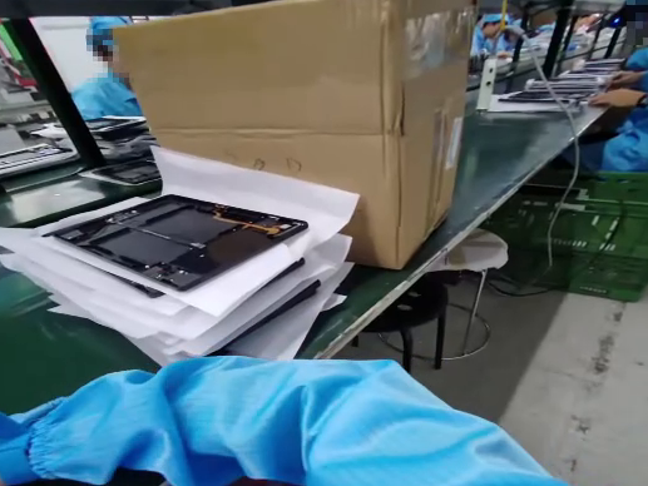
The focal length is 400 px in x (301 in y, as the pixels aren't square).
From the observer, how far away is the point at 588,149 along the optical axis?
1716mm

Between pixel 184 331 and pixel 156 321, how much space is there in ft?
0.090

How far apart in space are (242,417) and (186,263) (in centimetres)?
19.3

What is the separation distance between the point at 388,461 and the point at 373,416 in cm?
3.9

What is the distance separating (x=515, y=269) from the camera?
60.13 inches

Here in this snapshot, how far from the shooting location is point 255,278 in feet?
1.066

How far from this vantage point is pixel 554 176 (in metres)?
1.642

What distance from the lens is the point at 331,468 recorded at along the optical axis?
16.6 cm

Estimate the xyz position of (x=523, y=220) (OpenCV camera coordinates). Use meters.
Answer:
(0.700, -0.097, 1.443)

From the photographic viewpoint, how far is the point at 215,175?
497 millimetres

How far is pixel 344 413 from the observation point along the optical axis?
7.77 inches

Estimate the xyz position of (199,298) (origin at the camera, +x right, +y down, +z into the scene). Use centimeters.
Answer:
(-9.7, 5.7, 30.4)

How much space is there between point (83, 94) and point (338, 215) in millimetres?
1685

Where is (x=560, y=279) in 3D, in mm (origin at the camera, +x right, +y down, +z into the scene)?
(884, 182, 1480)

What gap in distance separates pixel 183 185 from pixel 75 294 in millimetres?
236

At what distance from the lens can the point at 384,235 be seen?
452 millimetres

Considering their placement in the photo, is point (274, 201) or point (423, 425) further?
point (274, 201)

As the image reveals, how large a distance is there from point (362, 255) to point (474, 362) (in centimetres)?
92.4

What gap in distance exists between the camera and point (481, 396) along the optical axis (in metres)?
1.043
